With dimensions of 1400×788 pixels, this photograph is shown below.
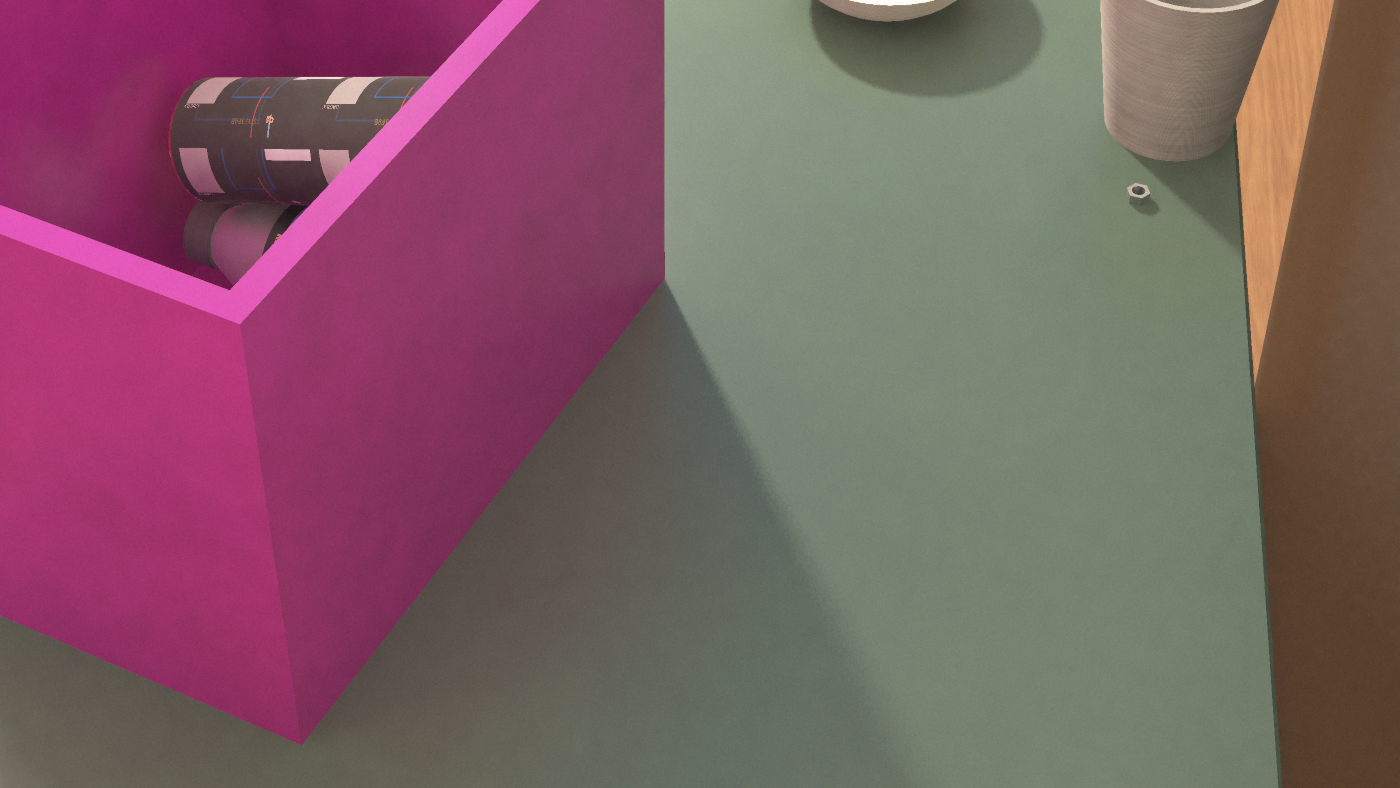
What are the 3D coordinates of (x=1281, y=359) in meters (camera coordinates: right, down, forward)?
(0.424, -0.025, 2.035)

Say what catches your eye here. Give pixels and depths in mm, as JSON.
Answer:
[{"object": "nut", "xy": [1137, 194], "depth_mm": 1304}]

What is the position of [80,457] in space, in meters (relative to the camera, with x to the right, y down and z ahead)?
(-0.224, 0.023, 1.011)

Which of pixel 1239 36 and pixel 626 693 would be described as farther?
pixel 1239 36

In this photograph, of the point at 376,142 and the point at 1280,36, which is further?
the point at 1280,36

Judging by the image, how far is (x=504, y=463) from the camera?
3.803 feet

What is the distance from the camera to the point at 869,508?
1.16 metres

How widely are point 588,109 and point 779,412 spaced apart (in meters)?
0.17

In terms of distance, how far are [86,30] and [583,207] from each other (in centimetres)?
21.1

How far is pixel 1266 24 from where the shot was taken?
1.27m

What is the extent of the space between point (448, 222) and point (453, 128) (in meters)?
0.04

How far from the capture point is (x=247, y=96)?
1.15m

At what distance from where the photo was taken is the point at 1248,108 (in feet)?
8.00

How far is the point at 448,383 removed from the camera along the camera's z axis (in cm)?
108.1

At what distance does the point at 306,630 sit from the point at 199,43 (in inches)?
11.54

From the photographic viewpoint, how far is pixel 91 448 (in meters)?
1.00

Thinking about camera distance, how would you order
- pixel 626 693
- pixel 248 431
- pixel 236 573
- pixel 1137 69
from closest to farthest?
pixel 248 431
pixel 236 573
pixel 626 693
pixel 1137 69

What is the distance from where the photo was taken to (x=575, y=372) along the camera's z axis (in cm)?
119.8
